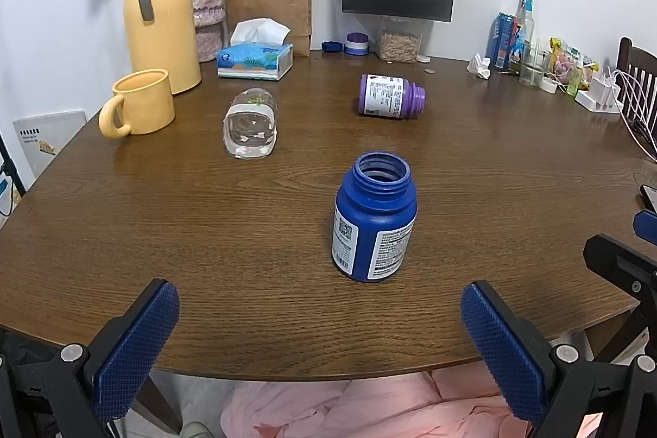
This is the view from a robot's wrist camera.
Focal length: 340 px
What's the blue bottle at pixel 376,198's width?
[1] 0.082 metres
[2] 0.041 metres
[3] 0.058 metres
[3] 0.058 metres
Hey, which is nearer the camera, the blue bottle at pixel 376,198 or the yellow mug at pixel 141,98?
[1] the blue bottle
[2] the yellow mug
[1] the blue bottle
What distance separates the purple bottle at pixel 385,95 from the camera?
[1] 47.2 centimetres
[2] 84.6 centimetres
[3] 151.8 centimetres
[1] 47.2 centimetres
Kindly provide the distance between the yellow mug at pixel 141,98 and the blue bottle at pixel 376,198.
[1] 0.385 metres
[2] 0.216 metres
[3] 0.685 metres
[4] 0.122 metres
[1] 0.385 metres
